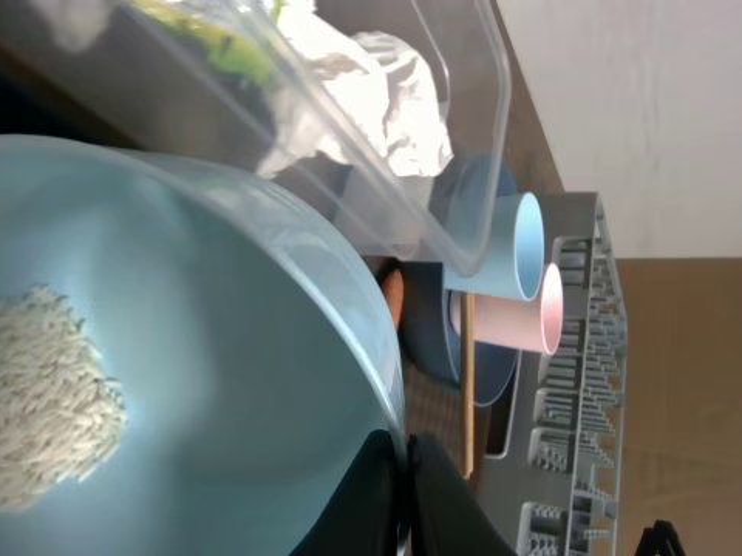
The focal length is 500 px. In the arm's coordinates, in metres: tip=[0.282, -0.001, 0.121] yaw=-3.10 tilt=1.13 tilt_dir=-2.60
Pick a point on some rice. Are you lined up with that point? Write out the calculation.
Rice: pixel (10, 400)
Where the gripper would land, going straight down: (92, 393)
Offset right in the picture ≈ -0.016 m
Offset up in the picture ≈ 0.000 m
Picture right, in the arm's axes = (cos(yaw), sin(yaw)) = (cos(-3.10), sin(-3.10)) = (-0.999, -0.042)
Picture up, in the arm's axes = (-sin(yaw), cos(yaw)) = (0.042, -0.999)
Move = offset right * picture right + offset up * picture up = -0.016 * (-0.999, -0.042) + 0.000 * (0.042, -0.999) = (0.016, 0.001) m
Target = tip + move = (0.282, -0.001) + (0.016, 0.001) = (0.298, 0.000) m
Length of the move = sqrt(0.016^2 + 0.001^2) = 0.016 m
Lined up (within 0.02 m)? 0.016 < 0.02, so yes
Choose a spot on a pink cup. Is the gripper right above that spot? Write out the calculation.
Pink cup: pixel (518, 325)
Where the gripper would land, going straight down: (92, 393)
Offset right in the picture ≈ 0.309 m
Offset up in the picture ≈ -0.004 m
Picture right, in the arm's axes = (cos(yaw), sin(yaw)) = (cos(-3.10), sin(-3.10)) = (-0.999, -0.042)
Picture up, in the arm's axes = (-sin(yaw), cos(yaw)) = (0.042, -0.999)
Move = offset right * picture right + offset up * picture up = 0.309 * (-0.999, -0.042) + (-0.004) * (0.042, -0.999) = (-0.309, -0.009) m
Target = tip + move = (0.282, -0.001) + (-0.309, -0.009) = (-0.027, -0.010) m
Length of the move = sqrt((-0.309)^2 + (-0.009)^2) = 0.309 m
Lined up (within 0.02 m)? 0.309 >= 0.02, so no
